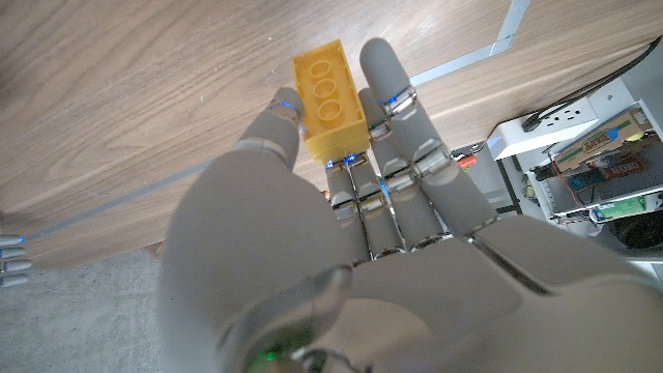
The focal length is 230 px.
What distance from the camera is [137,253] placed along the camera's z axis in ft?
3.245

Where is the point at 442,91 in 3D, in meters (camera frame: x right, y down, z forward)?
(0.151, -0.133, 0.313)

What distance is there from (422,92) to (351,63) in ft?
0.391

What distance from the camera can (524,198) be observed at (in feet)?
6.206

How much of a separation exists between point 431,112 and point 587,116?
289 millimetres

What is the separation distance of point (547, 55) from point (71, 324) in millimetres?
1328

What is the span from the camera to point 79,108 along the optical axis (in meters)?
0.225

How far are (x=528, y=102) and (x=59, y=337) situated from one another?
1.343 m

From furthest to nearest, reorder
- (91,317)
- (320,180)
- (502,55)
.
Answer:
(91,317) → (320,180) → (502,55)

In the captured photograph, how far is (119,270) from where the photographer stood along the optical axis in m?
0.912

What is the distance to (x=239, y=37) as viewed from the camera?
194 millimetres

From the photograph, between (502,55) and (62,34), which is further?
(502,55)

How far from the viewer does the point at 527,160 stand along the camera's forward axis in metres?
1.863

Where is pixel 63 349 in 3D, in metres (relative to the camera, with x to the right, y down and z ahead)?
(-0.842, 0.436, 0.720)

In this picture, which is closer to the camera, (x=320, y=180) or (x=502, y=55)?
(x=502, y=55)

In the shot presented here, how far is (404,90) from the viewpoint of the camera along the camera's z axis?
0.337 ft

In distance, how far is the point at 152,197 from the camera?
42.9cm

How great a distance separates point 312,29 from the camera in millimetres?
200

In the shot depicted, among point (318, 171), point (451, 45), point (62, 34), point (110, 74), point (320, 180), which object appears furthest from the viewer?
point (320, 180)

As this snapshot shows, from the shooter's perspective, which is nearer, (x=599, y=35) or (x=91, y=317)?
(x=599, y=35)

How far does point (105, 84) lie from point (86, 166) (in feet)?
0.557

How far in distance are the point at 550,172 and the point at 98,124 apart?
237.2cm

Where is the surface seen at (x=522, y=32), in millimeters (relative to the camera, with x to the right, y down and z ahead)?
(206, -165, 249)
